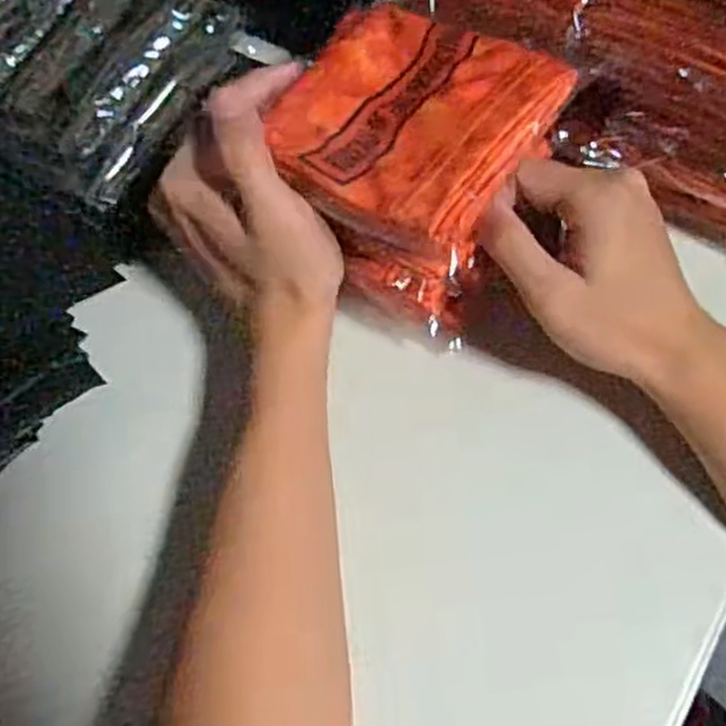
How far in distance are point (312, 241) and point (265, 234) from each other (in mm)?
24

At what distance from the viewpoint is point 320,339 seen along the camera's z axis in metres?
0.381

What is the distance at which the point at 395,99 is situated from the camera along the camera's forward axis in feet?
1.222

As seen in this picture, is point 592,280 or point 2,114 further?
point 2,114

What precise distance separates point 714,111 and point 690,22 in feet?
0.152

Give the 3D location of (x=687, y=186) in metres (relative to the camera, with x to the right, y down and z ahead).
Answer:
(0.174, -0.095, 0.401)

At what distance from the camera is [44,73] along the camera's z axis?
0.463 m

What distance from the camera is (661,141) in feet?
1.268

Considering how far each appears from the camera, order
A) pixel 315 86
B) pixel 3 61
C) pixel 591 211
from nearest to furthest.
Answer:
pixel 591 211 → pixel 315 86 → pixel 3 61

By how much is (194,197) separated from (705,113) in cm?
24.2

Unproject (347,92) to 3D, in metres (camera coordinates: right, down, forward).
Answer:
(-0.006, -0.130, 0.377)

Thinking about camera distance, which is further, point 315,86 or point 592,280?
point 315,86

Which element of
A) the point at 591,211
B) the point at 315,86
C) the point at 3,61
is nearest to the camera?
the point at 591,211

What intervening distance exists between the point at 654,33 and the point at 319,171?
0.546 ft

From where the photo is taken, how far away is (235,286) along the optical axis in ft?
1.250

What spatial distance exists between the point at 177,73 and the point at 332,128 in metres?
0.133

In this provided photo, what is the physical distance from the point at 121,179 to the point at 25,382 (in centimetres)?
11.9

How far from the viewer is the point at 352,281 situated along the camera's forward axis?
1.292ft

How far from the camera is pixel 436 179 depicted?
0.330 meters

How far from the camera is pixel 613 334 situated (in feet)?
1.145

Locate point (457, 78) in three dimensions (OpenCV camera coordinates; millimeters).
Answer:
(46, -137, 370)

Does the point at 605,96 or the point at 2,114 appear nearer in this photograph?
the point at 605,96

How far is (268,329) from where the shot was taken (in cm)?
36.9
